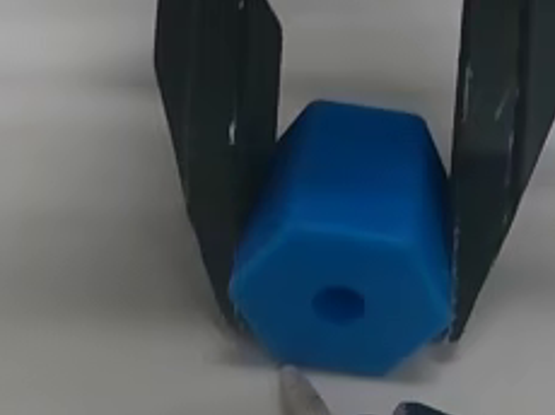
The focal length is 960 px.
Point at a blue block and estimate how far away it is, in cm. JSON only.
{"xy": [341, 273], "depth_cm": 12.9}
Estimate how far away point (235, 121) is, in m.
0.138
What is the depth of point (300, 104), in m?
0.192
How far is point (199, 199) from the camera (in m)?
0.139
